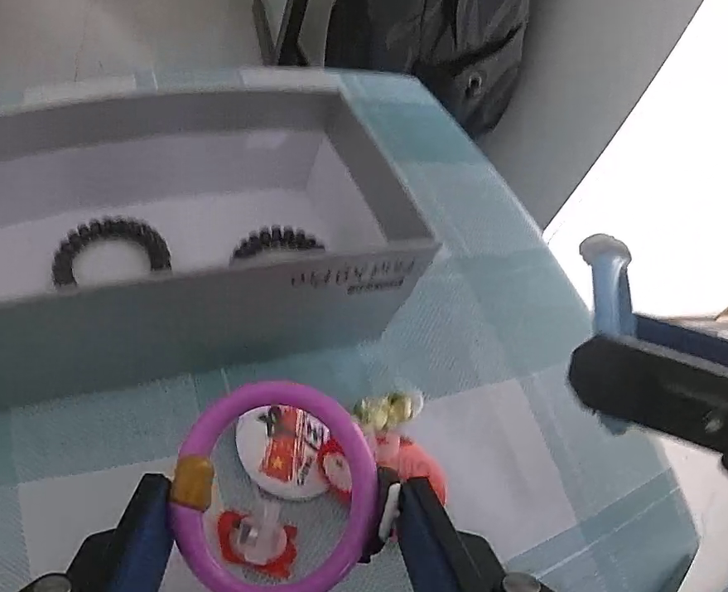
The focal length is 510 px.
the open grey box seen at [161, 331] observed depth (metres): 0.153
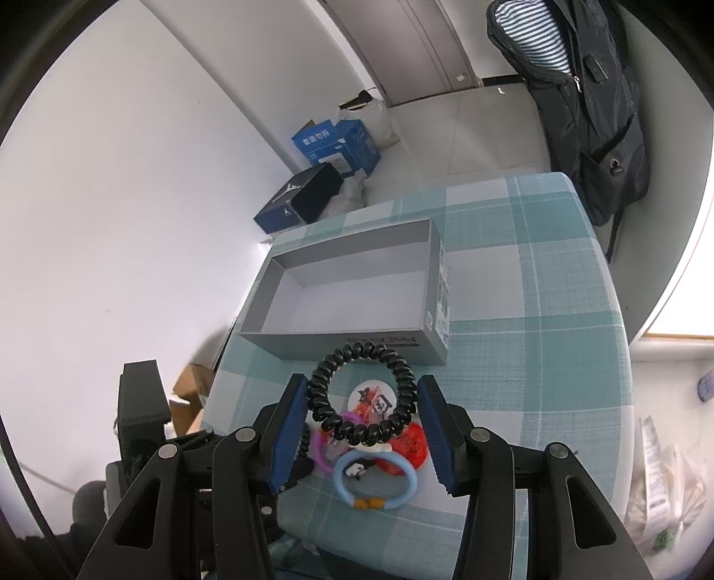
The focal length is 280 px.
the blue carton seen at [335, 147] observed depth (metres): 1.191
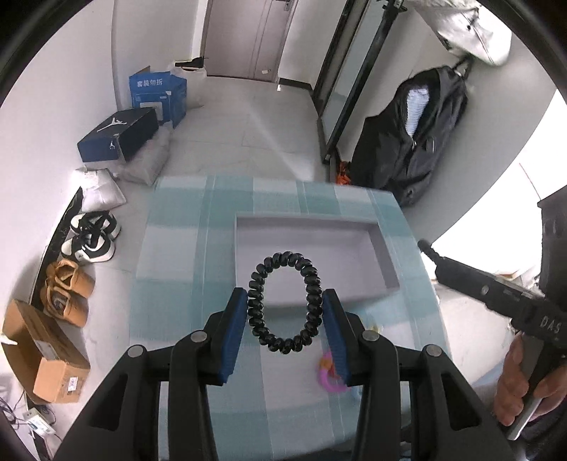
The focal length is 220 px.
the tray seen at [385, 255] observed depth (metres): 0.248
